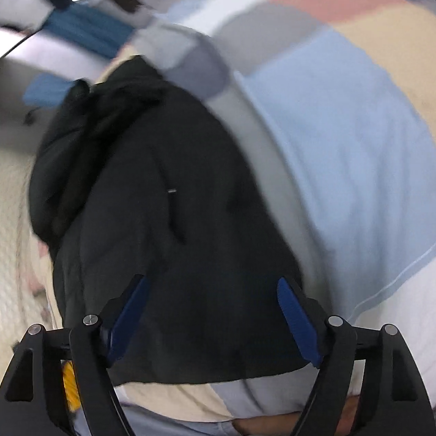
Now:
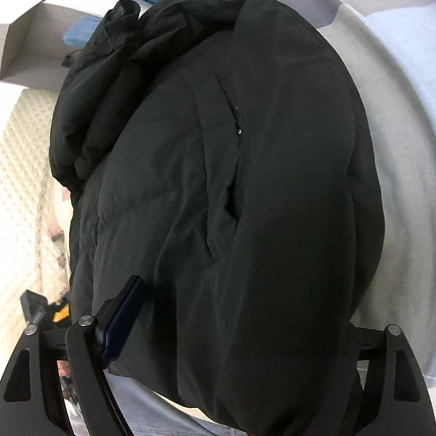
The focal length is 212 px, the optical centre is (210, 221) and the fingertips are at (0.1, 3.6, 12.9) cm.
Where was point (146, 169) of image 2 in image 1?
[113, 220]
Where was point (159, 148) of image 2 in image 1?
[120, 205]
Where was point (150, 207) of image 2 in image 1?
[118, 251]
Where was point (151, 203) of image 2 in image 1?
[117, 248]
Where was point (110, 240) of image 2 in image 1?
[94, 279]
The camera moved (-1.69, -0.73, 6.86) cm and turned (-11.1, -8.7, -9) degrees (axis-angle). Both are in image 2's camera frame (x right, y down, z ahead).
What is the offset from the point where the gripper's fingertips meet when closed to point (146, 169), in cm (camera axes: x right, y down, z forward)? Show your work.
In image 1: (113, 220)
Lens distortion: small
Without the rotation = (113, 220) rotated by (11.1, 8.7, 9) degrees = (152, 167)
Parallax in x = 152 - 146 = 6 px, too small to triangulate
Estimated depth ≈ 17.0 cm
Right of the camera ≈ -5.4 cm
Down from the camera ≈ -4.5 cm
Offset = (right, down, depth) - fingertips = (-5.4, -4.5, 17.0) - (0.1, 3.6, 12.9) = (-5.5, -8.1, 4.1) cm
Between the fingers? no
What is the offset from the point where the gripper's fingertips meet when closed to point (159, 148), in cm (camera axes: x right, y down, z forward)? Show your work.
In image 1: (120, 205)
Lens distortion: too large to triangulate
Estimated depth ≈ 16.8 cm
Right of the camera ≈ -4.3 cm
Down from the camera ≈ -6.2 cm
Offset = (right, down, depth) - fingertips = (-4.3, -6.2, 16.8) - (0.1, 3.6, 12.9) = (-4.4, -9.8, 3.9) cm
Between the fingers? no
